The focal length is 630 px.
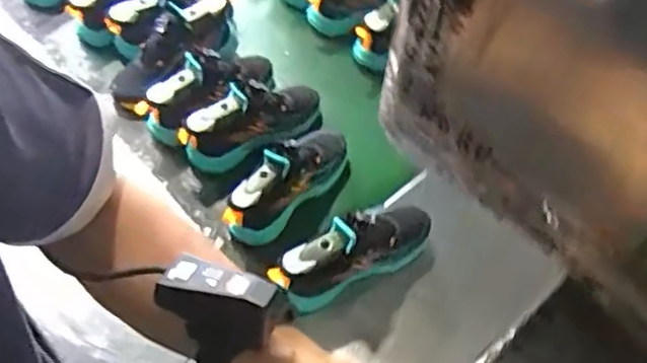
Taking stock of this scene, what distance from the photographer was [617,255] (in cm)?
35.3

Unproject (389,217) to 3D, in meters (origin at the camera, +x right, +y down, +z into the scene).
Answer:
(0.089, 0.048, 0.839)

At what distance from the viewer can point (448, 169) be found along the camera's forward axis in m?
0.433

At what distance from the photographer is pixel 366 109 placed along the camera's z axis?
3.503ft

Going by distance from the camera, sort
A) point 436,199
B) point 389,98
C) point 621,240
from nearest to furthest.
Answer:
1. point 621,240
2. point 389,98
3. point 436,199

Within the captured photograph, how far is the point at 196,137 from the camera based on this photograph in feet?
3.124

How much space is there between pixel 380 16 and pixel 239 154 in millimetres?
350

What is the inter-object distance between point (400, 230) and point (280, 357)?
0.509 m

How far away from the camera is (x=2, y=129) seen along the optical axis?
1.003 feet

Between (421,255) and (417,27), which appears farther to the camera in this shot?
(421,255)

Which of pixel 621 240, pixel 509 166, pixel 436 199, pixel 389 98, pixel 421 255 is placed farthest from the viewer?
pixel 436 199

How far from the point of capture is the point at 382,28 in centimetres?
106.7

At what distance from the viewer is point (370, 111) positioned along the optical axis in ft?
3.499

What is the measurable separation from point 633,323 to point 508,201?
102 mm

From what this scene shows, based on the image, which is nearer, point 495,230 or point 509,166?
point 509,166

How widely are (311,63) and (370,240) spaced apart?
459 mm

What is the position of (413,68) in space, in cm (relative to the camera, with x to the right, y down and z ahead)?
(5.8, -7.3, 40.2)

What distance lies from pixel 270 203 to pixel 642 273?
0.599 m

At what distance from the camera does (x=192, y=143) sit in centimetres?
95.6

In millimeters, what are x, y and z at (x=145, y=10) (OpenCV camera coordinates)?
(-290, -278, 1020)

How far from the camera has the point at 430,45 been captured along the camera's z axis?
0.383m

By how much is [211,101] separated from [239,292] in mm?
680

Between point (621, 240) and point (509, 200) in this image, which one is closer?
point (621, 240)
